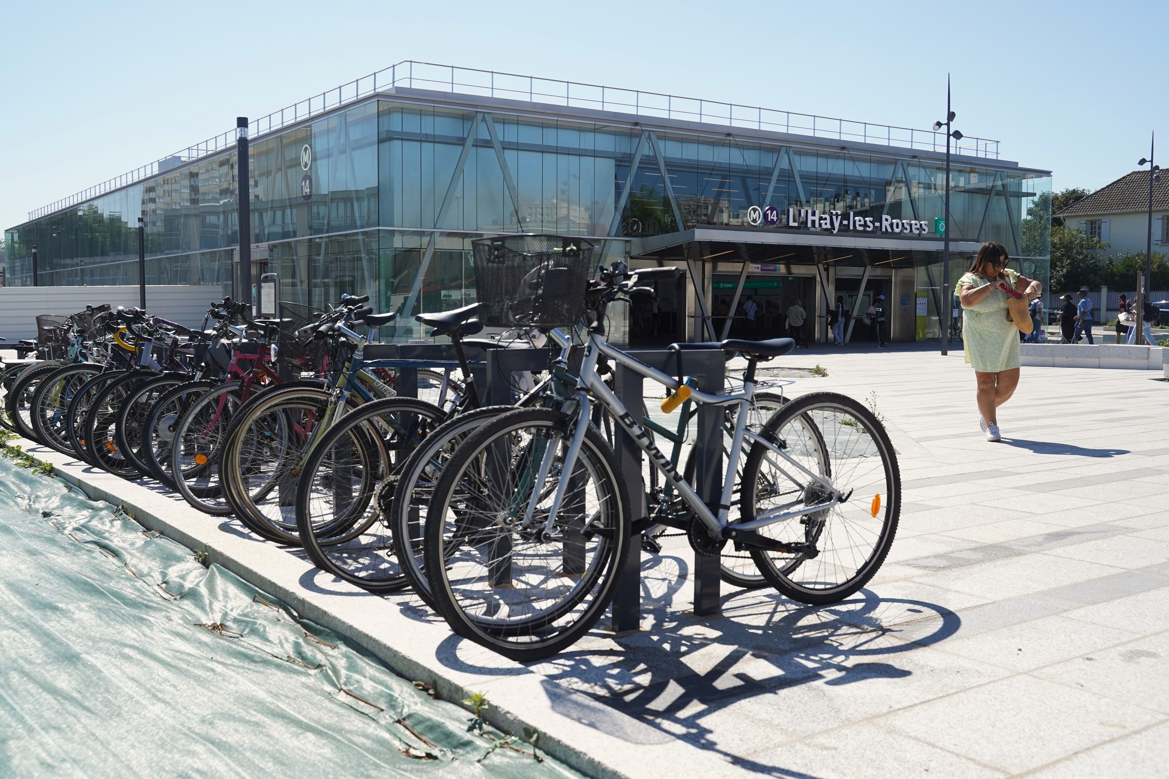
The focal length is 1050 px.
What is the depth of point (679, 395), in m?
3.83
